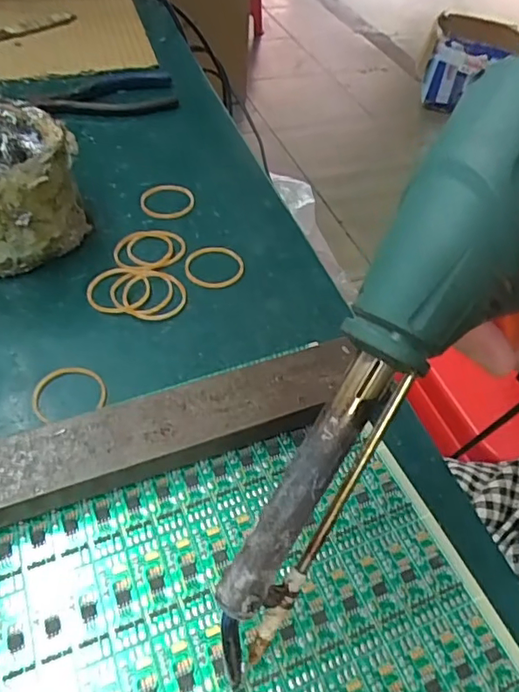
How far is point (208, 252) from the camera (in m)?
0.30
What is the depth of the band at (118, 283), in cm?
29.0
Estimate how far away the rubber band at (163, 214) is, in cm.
34.3
